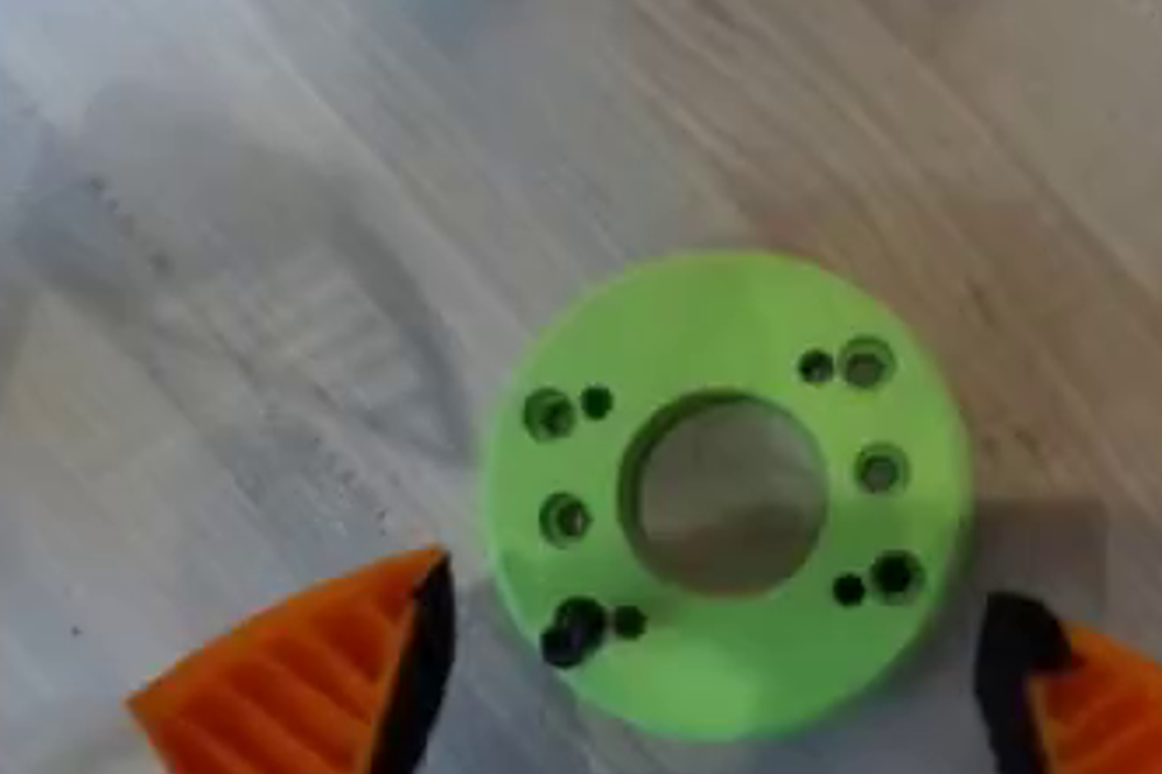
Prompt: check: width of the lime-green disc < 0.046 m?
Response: No.

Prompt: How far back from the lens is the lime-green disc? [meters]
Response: 0.23 m.

